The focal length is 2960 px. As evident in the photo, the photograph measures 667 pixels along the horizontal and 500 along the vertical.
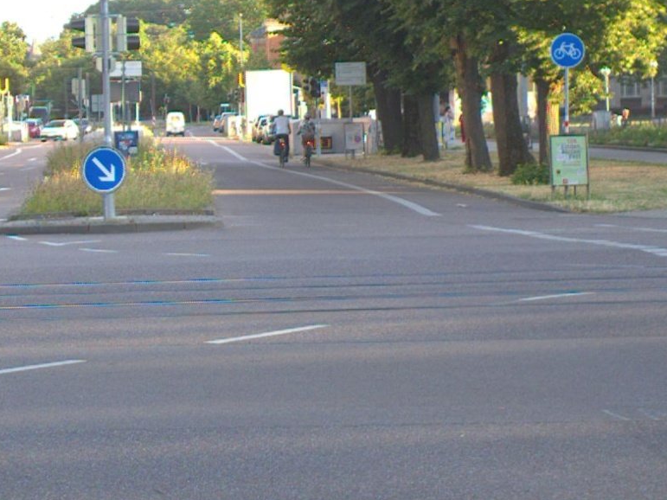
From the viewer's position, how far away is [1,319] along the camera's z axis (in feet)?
74.2

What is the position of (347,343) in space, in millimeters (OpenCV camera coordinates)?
(93, 619, 19833)

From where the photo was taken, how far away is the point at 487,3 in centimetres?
6164

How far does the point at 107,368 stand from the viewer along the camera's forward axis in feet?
59.4

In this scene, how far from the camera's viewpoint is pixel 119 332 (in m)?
20.9

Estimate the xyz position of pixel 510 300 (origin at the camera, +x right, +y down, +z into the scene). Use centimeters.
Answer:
(139, 39, 2337)

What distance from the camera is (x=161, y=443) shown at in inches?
561

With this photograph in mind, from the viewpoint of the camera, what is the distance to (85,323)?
22.0 metres

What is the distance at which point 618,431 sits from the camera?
1495 centimetres

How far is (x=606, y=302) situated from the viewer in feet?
75.6

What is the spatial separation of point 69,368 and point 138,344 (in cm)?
158

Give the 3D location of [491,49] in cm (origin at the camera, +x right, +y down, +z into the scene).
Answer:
(396, -498, 7424)

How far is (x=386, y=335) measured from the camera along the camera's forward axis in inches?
803
